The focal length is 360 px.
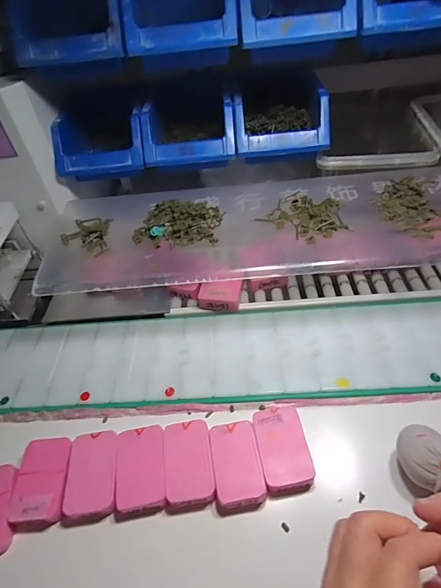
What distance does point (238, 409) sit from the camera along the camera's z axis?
0.392 m

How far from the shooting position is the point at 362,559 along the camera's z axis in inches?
8.27

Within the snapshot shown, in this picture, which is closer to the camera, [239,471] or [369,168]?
[239,471]

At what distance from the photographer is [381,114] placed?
61.9cm

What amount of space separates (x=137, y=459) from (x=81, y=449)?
0.059m

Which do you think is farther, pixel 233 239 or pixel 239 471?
pixel 233 239

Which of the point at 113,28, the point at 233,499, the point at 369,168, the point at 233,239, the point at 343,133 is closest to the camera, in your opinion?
the point at 233,499

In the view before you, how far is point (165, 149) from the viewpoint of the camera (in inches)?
19.21

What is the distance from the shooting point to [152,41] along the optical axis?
398mm

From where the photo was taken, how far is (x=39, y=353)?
0.452 metres

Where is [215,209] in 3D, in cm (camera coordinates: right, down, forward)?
(-0.7, -10.6, 45.3)

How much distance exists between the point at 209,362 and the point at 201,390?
0.035 m

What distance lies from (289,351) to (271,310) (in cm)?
6.6

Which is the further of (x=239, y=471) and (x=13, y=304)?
(x=13, y=304)

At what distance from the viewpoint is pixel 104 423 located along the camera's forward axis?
392mm

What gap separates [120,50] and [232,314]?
329mm

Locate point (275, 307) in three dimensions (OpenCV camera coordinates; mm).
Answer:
(72, 18, 471)

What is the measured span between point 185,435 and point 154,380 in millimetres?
80

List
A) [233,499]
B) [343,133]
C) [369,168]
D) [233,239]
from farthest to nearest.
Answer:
[343,133] > [233,239] > [369,168] > [233,499]

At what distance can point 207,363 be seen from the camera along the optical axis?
1.386 feet

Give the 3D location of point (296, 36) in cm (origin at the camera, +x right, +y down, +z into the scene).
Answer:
(8.3, -28.0, 39.5)

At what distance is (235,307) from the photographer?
0.474 meters

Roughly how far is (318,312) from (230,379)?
141mm
